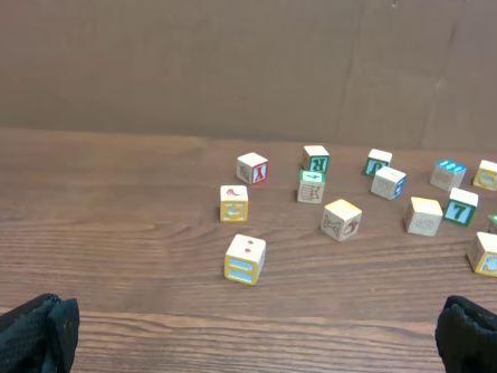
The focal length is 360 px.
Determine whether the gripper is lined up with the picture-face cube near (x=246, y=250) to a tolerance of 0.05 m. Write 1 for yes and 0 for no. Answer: 0
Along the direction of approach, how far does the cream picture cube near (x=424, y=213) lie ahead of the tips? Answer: around 0.273 m
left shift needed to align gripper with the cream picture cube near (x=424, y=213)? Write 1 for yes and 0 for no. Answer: 0
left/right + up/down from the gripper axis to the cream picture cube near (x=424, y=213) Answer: right 0.198 m and down 0.127 m
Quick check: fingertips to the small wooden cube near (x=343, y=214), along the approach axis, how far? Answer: around 0.261 m
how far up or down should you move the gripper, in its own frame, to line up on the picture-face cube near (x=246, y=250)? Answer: down 0.121 m
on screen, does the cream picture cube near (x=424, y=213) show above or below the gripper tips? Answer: above
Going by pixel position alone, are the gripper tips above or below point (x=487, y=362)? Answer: above
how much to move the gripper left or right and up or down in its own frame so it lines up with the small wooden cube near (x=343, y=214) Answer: right 0.105 m and down 0.122 m
